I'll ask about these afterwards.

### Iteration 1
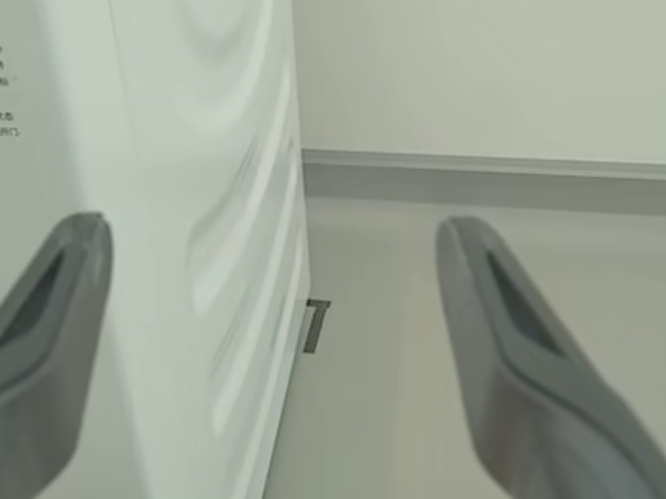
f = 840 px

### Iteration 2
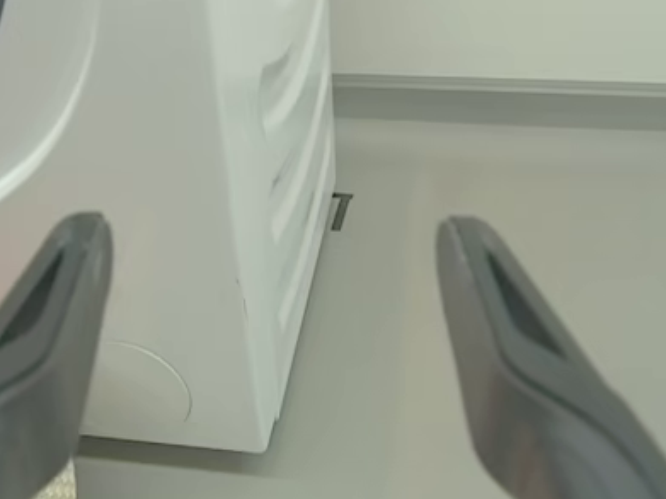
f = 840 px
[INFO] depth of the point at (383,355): 0.856 m.
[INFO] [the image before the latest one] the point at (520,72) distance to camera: 0.962 m.
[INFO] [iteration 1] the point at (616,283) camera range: 0.966 m.
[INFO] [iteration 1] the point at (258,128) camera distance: 0.637 m.
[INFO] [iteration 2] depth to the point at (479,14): 1.137 m.
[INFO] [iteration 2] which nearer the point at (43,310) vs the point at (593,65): The point at (43,310).
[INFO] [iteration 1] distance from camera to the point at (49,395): 0.082 m.
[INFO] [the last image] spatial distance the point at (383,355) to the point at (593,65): 0.557 m.
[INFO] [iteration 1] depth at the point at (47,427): 0.083 m.
